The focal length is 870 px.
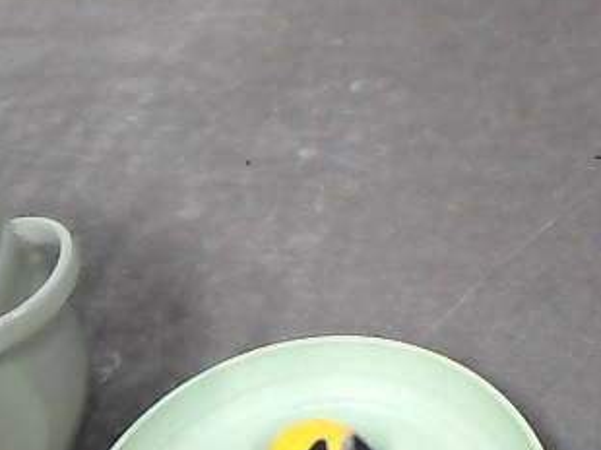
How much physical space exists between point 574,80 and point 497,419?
0.996 ft

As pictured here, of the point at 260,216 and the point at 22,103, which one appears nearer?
the point at 260,216

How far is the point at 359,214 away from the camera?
20.66 inches

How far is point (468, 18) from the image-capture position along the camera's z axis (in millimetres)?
683

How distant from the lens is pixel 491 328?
1.416ft

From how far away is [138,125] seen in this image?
657 mm

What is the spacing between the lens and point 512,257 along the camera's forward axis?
18.45 inches

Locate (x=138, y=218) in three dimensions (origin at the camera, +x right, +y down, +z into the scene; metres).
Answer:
(-0.104, -0.004, 0.567)

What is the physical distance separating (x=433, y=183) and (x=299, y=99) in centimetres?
15.0

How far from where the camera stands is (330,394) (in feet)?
1.339

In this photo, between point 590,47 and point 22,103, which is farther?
point 22,103

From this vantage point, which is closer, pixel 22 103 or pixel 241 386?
pixel 241 386

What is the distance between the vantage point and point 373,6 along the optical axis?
73.3cm

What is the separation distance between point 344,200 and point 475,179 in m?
0.081

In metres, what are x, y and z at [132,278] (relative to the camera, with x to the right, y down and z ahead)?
(-0.099, 0.032, 0.522)

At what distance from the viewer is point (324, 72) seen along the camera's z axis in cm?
66.4

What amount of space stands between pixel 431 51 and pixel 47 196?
295mm
